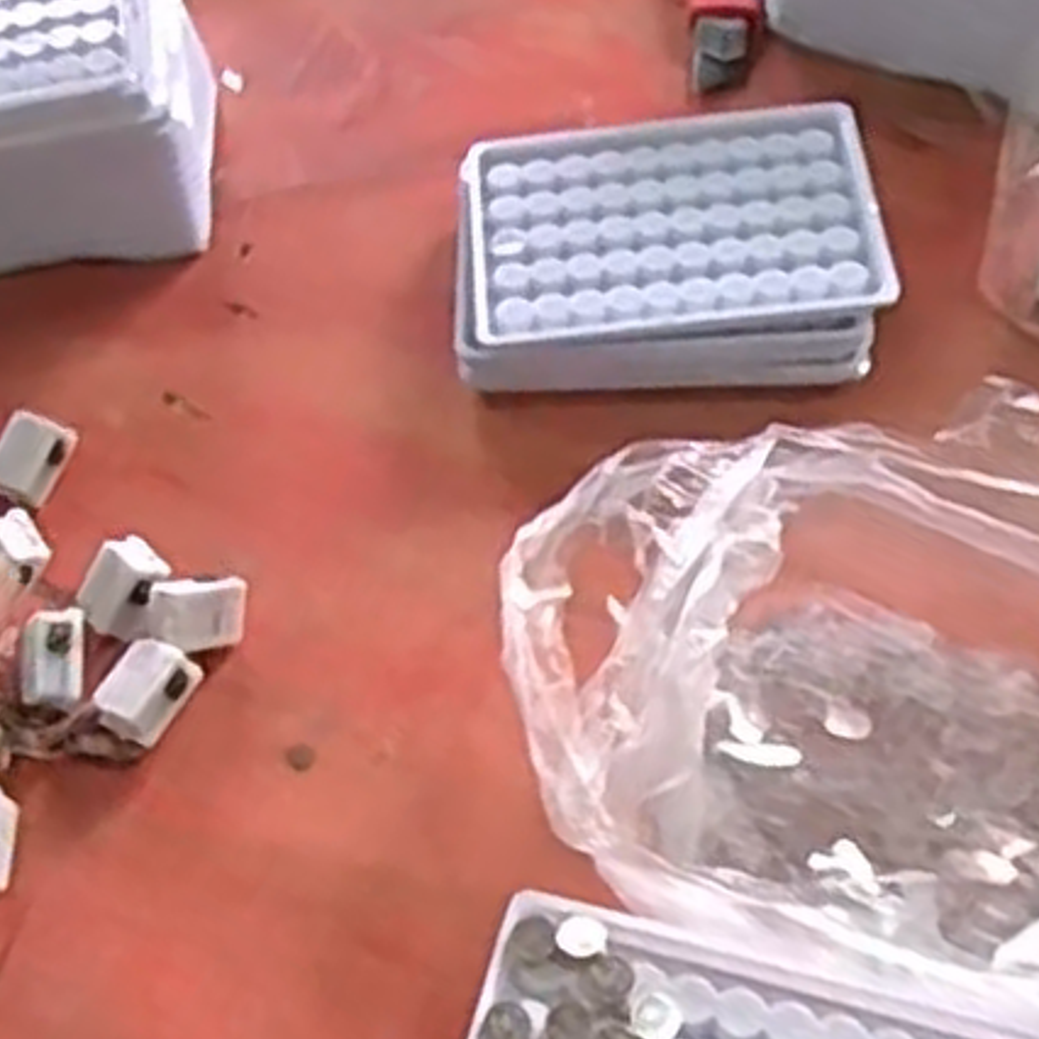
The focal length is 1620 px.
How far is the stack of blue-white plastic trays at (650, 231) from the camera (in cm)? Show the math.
Edge pixels: (453, 289), (895, 261)
True span ≈ 14.7 cm
Span in pixels = sqrt((895 - 453)^2 + (289 - 261)^2) = 443 px
Depth = focal length * true span / span in pixels = 1620 * 14.7 / 443 = 53.8 cm
